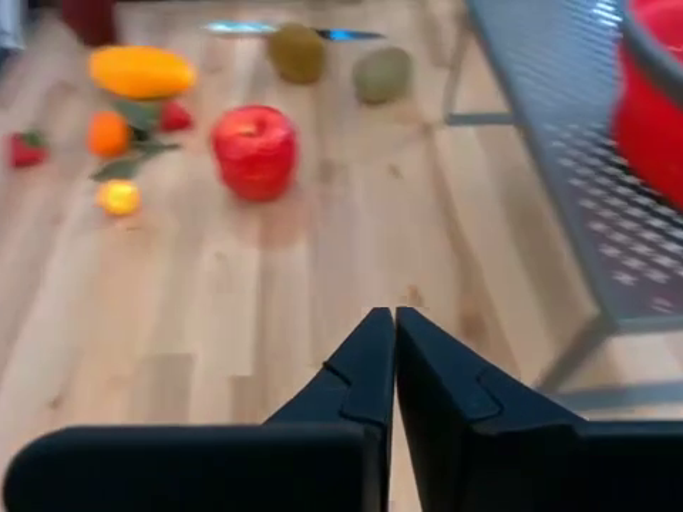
Distance, the point at [538, 51] to the point at [319, 113] (centimetres)?
24.3
Distance, the point at [444, 431] to the point at [134, 417] (centimetres)?
30.5
Distance, the point at [588, 354] to the point at [370, 87] (centimetres)?
35.6
What's the camera's distance to the point at [444, 431] (centimetres)?
6.7
Quick one: depth of the point at [538, 51] (centimetres)?
32.4
